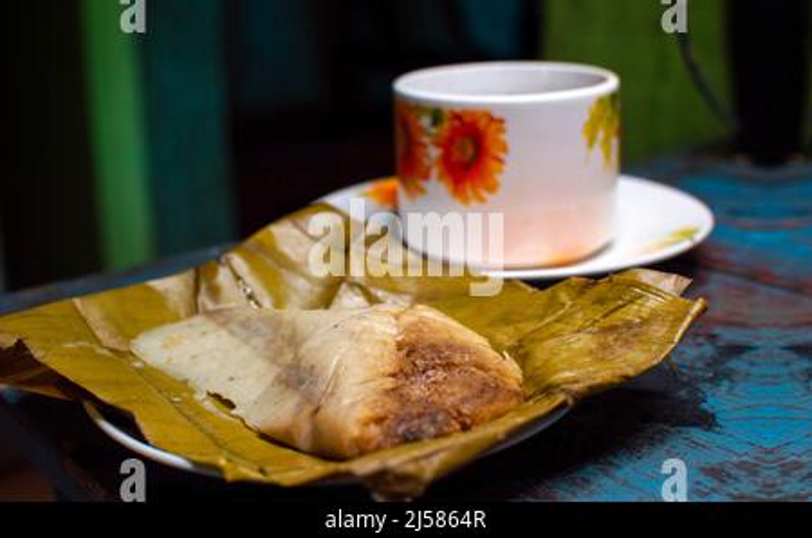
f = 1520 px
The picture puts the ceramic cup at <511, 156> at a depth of 21.8 inches.
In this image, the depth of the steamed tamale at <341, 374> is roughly 17.2 inches.
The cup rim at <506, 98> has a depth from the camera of 21.7 inches.
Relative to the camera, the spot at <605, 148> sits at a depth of 22.4 inches.
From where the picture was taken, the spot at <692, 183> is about 28.8 inches away.
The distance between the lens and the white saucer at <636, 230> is 23.9 inches.
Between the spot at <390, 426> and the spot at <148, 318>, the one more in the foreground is the spot at <390, 426>.
